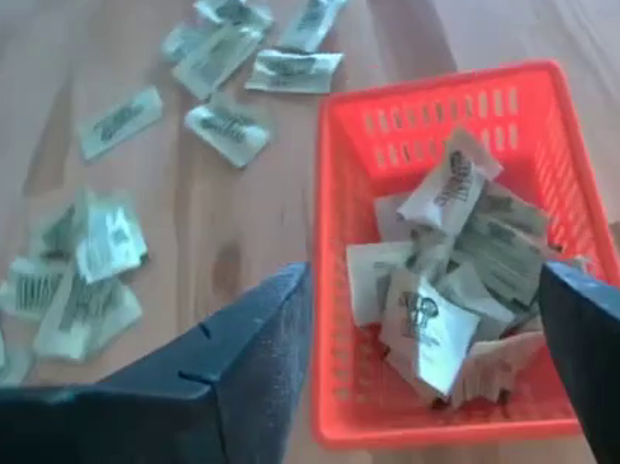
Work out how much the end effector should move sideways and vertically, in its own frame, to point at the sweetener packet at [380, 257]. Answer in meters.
left by 0.013 meters / down by 0.046 meters
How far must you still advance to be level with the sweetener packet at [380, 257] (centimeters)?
around 9.9 centimeters
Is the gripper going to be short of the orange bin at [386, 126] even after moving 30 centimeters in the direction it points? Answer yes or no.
no
